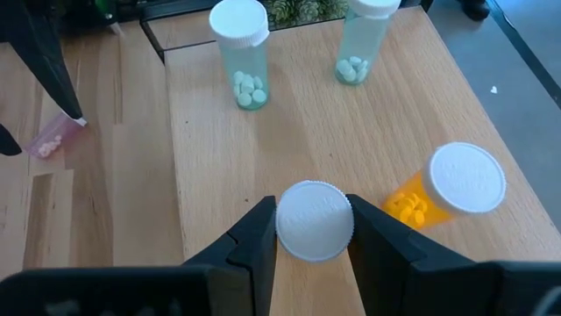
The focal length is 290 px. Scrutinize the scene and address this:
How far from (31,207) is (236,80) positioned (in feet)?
0.99

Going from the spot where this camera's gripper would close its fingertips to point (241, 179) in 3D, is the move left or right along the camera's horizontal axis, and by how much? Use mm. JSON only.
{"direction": "left", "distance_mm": 36}

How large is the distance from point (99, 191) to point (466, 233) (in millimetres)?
343

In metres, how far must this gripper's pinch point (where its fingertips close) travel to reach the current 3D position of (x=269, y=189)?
0.06

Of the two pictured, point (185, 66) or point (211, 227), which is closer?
point (211, 227)

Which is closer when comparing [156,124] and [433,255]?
[433,255]

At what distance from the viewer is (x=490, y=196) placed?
0.314 feet

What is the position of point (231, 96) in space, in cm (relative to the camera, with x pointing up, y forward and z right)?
(3.9, 18.4, -3.5)

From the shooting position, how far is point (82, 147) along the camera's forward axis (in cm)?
33.2

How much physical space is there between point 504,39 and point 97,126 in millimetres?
1932

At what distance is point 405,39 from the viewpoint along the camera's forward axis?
20.3 centimetres

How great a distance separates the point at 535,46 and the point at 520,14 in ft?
0.77

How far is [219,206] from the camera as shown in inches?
6.15

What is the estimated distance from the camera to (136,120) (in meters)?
0.35

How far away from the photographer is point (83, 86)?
0.36 meters

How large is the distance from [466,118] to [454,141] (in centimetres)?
2.0

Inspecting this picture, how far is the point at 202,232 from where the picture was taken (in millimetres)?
151

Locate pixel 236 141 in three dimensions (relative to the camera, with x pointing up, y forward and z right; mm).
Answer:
(10, 171, -30)

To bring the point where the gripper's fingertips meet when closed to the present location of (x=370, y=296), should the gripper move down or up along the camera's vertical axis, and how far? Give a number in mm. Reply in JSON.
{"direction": "down", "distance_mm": 20}

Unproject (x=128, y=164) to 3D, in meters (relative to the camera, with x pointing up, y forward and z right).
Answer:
(-0.007, 0.323, -0.181)

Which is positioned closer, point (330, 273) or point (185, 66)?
point (330, 273)

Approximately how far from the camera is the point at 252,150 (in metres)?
0.17

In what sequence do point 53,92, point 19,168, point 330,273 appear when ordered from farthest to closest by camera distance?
point 19,168, point 53,92, point 330,273

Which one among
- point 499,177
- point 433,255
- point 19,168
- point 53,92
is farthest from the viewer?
point 19,168

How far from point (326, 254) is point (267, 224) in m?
0.02

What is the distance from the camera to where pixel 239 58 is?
13.9cm

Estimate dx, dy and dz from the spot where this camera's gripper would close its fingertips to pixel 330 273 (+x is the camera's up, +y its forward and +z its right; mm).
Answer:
(-40, 34, 12)
